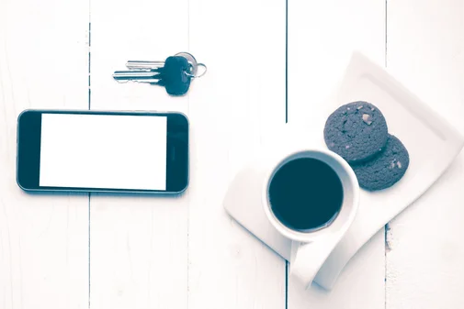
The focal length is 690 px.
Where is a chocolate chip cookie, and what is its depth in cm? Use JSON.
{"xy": [356, 131], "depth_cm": 53.9}
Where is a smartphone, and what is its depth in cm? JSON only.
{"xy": [103, 151], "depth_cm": 56.8}
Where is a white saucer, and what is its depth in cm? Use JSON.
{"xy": [378, 204], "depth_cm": 55.1}
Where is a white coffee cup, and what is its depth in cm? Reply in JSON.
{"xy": [317, 236], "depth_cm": 49.6}
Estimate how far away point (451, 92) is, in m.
0.568
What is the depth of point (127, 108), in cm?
57.3
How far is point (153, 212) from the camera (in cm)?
57.3
